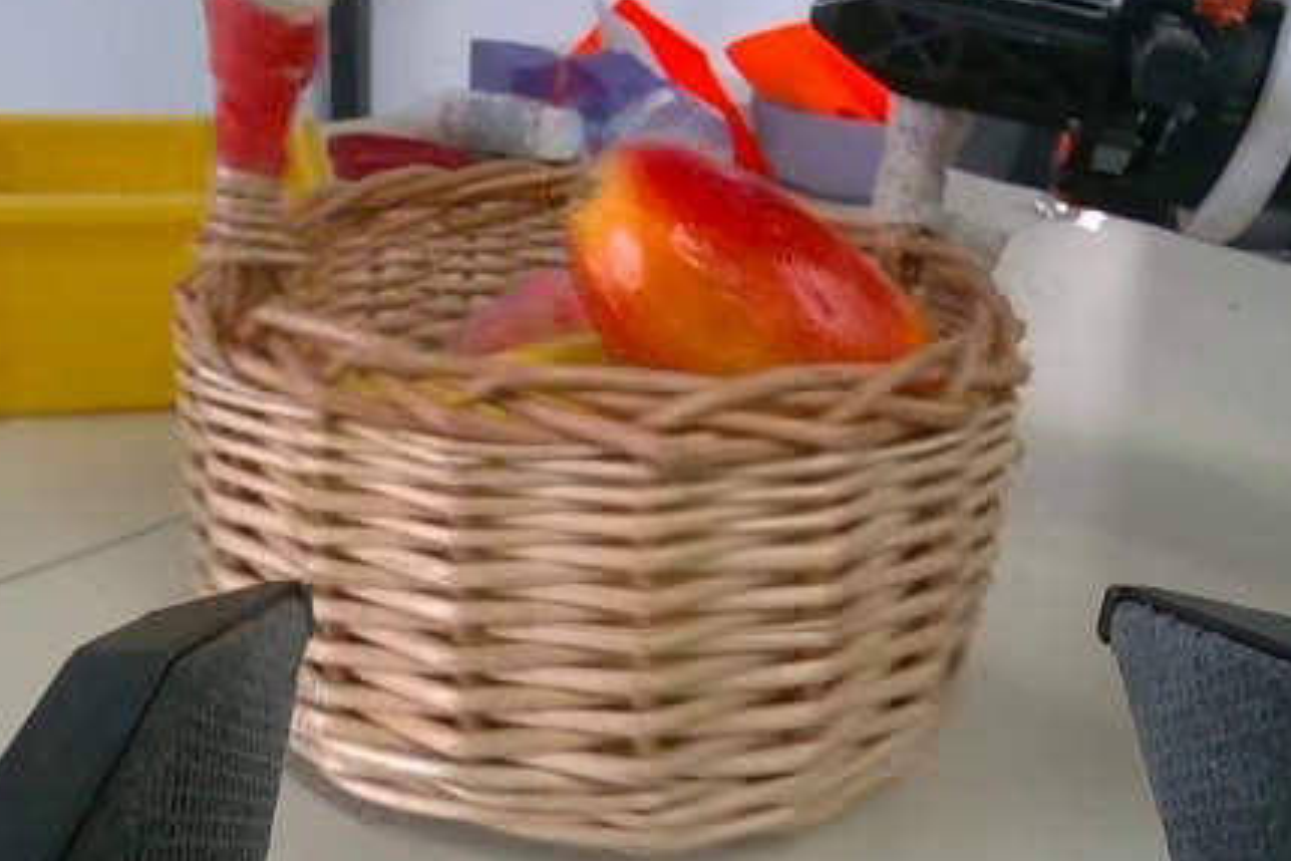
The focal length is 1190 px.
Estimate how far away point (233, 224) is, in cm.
22.6
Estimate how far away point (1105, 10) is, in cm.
28.5
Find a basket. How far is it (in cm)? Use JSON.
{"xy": [639, 609], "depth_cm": 21.3}
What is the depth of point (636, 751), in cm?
22.7
